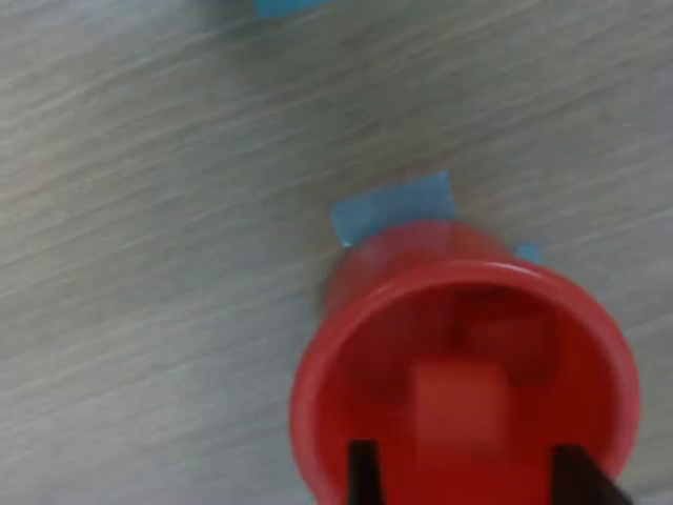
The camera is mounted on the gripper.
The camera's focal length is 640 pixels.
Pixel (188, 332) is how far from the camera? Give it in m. 0.248 meters.
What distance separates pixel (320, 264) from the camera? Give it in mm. 240 millimeters.
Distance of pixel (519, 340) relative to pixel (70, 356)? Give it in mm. 169 millimeters.
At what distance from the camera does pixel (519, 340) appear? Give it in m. 0.227 meters.
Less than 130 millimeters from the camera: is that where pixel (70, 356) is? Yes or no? No.
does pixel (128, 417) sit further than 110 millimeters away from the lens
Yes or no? Yes.
